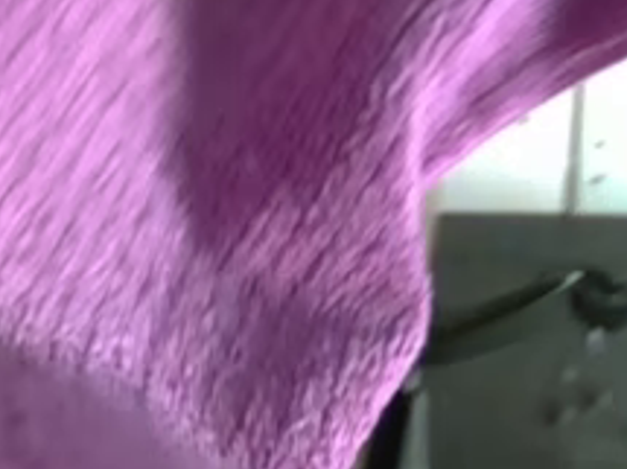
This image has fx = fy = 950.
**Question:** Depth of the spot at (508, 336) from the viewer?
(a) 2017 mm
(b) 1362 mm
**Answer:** (a) 2017 mm

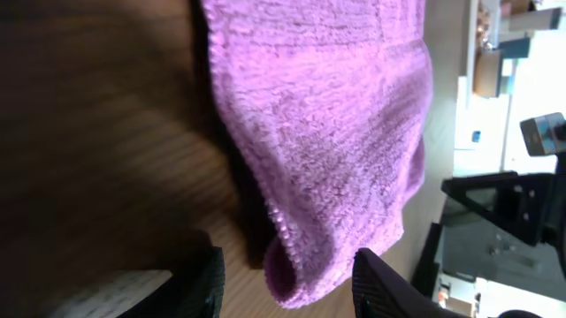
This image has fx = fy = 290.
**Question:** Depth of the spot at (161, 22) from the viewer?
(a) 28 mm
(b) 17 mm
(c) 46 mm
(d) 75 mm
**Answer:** (d) 75 mm

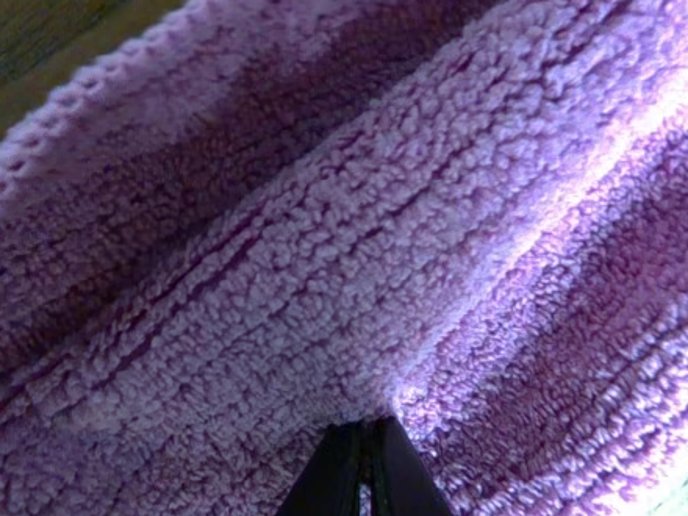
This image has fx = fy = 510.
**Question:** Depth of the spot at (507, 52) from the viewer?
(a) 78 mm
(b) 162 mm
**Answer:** (a) 78 mm

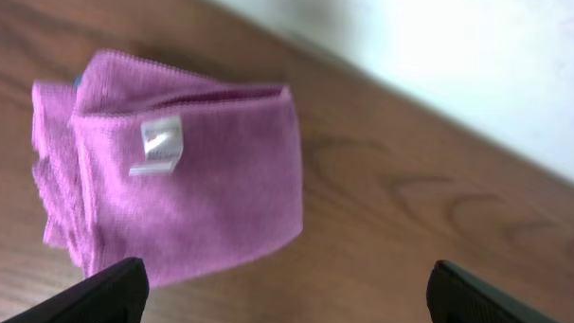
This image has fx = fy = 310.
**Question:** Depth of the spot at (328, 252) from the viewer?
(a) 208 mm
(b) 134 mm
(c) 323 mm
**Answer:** (c) 323 mm

